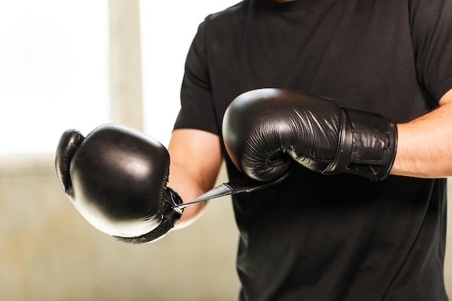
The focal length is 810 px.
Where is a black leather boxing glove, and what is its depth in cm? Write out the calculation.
Pixel: (306, 136)
Opposite edges: (222, 125), (396, 147)
Span in the image = √((396 - 222)² + (147 - 125)²) = 175 px
Real span ≈ 26.5 cm
Distance = focal length · real span / span in the image = 810 · 26.5 / 175 = 122.7 cm
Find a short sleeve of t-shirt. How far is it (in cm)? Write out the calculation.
Pixel: (197, 90)
Opposite edges: (197, 128), (203, 22)
Span in the image = √((203 - 197)² + (128 - 22)²) = 106 px
Real span ≈ 20.9 cm
Distance = focal length · real span / span in the image = 810 · 20.9 / 106 = 159.7 cm
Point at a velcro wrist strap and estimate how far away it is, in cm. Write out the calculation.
Pixel: (364, 145)
Opposite edges: (360, 175), (370, 112)
Span in the image = √((370 - 360)² + (175 - 112)²) = 64 px
Real span ≈ 9.5 cm
Distance = focal length · real span / span in the image = 810 · 9.5 / 64 = 120.2 cm
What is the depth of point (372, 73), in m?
1.407
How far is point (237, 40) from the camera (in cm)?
157.2
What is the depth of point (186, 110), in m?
1.601
